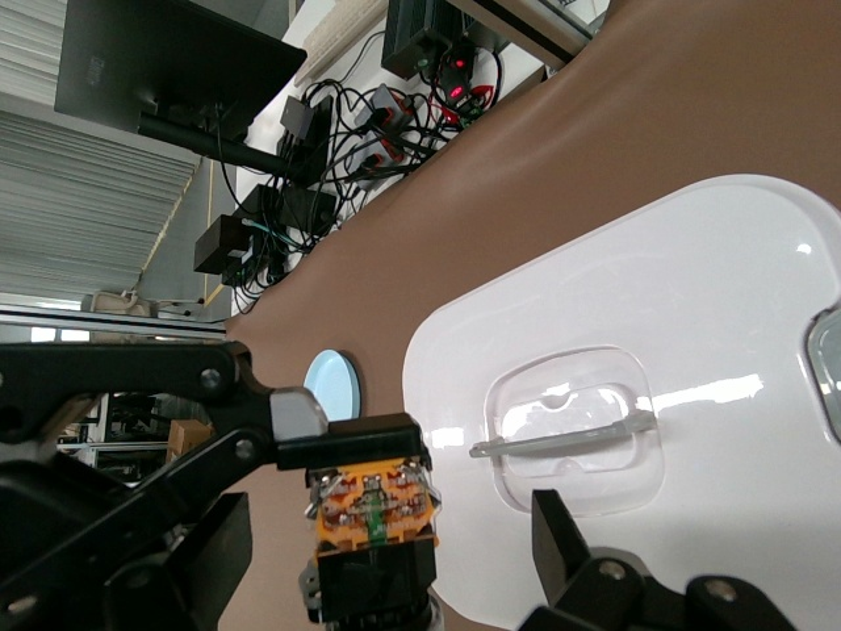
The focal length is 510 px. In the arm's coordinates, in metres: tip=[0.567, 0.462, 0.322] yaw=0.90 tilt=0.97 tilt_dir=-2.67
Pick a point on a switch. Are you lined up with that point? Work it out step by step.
Switch: pixel (375, 519)
Going straight down, the gripper lands at: (390, 502)
Gap right in the picture ≈ 0.028 m (as if seen from straight overhead; perspective puts the point's pixel left of the landing spot)
Gap up in the picture ≈ 0.000 m
Picture right, in the arm's axes = (cos(yaw), sin(yaw)) = (cos(0.90), sin(0.90)) = (0.622, 0.783)
Picture up, in the arm's axes = (-sin(yaw), cos(yaw)) = (-0.783, 0.622)
Move = gap right * picture right + gap up * picture up = 0.028 * (0.622, 0.783) + 0.000 * (-0.783, 0.622) = (0.017, 0.022) m
Target = tip + move = (0.567, 0.462) + (0.017, 0.022) = (0.584, 0.484) m
Length of the move = sqrt(0.017^2 + 0.022^2) = 0.028 m
Lined up (within 0.02 m)? 0.028 >= 0.02, so no
